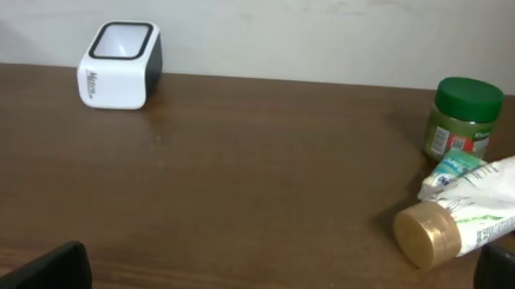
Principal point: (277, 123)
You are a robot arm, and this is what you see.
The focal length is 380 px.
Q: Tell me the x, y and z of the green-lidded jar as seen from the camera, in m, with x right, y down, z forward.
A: [0.195, -0.024, 0.391]
